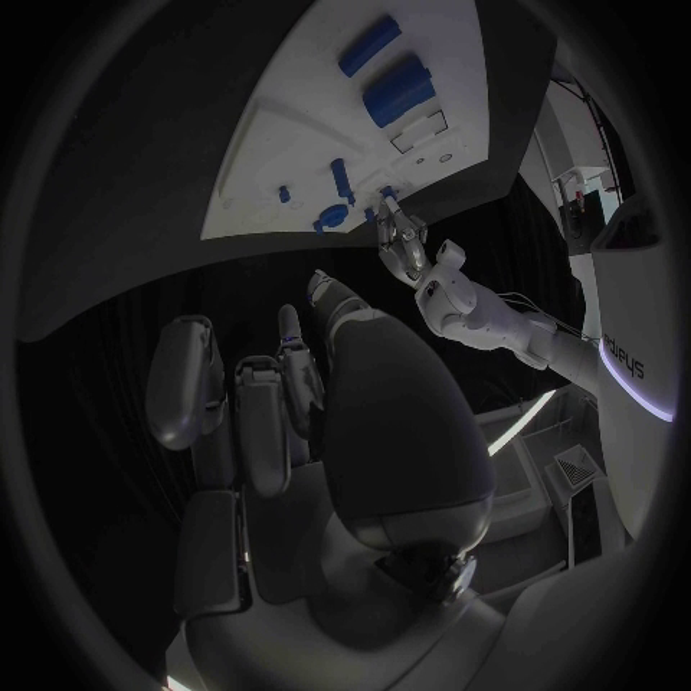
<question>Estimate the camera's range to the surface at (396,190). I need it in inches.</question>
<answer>13.4</answer>
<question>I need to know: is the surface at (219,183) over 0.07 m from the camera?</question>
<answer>Yes</answer>
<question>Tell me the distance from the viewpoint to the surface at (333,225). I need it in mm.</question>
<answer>376</answer>
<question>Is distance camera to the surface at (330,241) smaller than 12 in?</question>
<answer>No</answer>
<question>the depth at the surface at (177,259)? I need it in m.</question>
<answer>0.255</answer>
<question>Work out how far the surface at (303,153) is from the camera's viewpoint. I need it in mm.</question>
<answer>165</answer>
